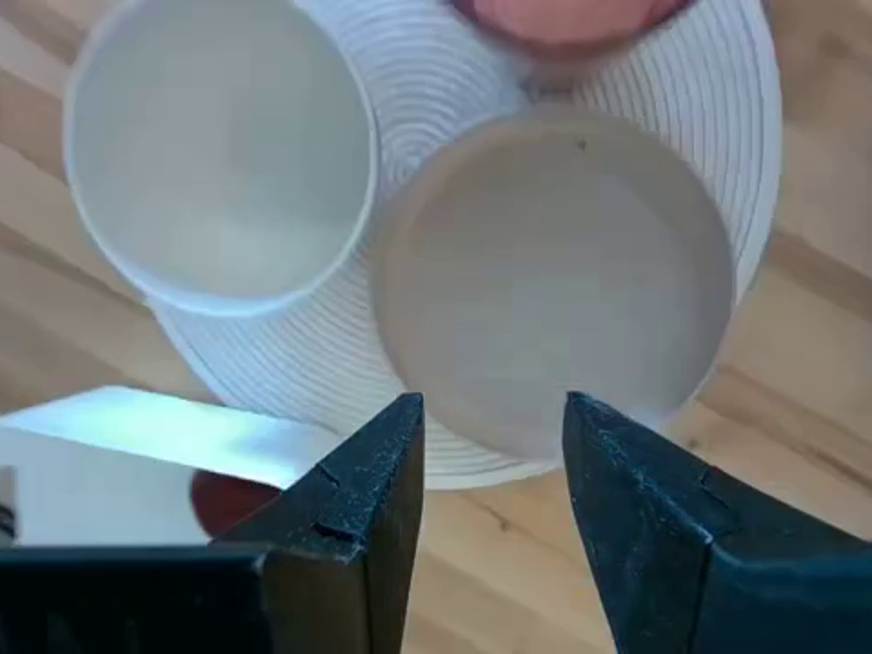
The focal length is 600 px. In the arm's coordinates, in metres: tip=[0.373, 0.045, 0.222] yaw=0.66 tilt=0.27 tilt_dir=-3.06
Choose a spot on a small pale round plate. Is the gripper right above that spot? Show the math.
Small pale round plate: at (554, 273)
Spot straight below the gripper: (560, 275)
Offset right in the picture ≈ -0.003 m
Offset up in the picture ≈ 0.001 m
Picture right, in the arm's axes = (cos(yaw), sin(yaw)) = (cos(0.66), sin(0.66)) = (0.790, 0.613)
Picture up, in the arm's axes = (-sin(yaw), cos(yaw)) = (-0.613, 0.790)
Move = offset right × picture right + offset up × picture up = -0.003 × (0.790, 0.613) + 0.001 × (-0.613, 0.790) = (-0.003, -0.001) m
Goal = tip + move = (0.373, 0.045) + (-0.003, -0.001) = (0.370, 0.044) m
Length of the move = √((-0.003)² + (-0.001)²) = 0.003 m
Lined up (within 0.02 m)? 0.003 < 0.02, so yes
